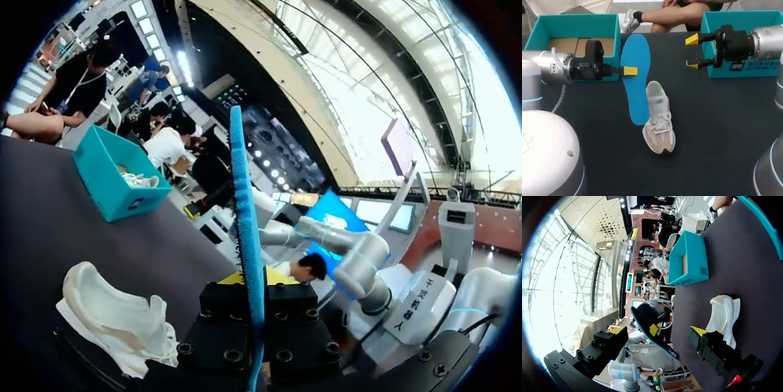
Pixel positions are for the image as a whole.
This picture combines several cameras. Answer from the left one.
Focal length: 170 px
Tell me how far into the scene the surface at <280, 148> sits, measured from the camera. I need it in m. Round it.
6.56 meters

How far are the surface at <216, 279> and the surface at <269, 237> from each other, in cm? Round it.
33 centimeters

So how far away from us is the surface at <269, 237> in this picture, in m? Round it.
0.62 meters

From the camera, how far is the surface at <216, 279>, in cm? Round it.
71 centimeters

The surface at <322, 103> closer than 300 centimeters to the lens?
nope

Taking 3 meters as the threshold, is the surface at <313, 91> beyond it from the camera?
yep

